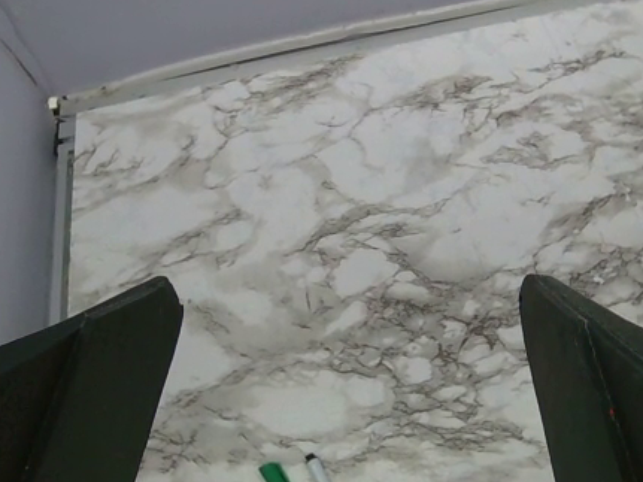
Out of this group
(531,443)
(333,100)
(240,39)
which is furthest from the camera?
(240,39)

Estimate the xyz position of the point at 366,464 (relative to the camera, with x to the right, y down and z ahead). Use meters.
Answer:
(0.035, 0.170, 0.450)

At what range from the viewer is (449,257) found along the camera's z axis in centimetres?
50.8

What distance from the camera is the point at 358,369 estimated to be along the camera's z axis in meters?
0.48

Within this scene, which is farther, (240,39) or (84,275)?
(240,39)

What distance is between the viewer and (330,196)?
1.814 ft

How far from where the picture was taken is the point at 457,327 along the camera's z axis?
1.579 feet

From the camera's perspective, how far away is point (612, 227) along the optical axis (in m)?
0.49

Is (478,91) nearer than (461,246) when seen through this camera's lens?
No

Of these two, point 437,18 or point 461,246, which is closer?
point 461,246

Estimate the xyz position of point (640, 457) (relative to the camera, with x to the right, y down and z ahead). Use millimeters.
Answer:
(46, 31, 81)

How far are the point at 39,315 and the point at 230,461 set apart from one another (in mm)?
238

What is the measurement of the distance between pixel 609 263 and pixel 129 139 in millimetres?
482

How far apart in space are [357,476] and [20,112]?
48.4 centimetres

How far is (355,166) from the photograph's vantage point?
56.2cm

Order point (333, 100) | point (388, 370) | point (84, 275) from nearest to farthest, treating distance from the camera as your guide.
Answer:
point (388, 370), point (84, 275), point (333, 100)

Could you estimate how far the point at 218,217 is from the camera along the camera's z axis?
0.56 m

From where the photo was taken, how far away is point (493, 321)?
0.48m

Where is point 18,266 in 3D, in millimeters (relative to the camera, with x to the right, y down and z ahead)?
(-274, 22, 559)

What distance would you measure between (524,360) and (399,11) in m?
0.40

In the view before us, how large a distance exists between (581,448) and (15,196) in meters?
0.58

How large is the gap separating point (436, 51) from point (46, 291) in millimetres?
456

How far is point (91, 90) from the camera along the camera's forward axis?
669 millimetres
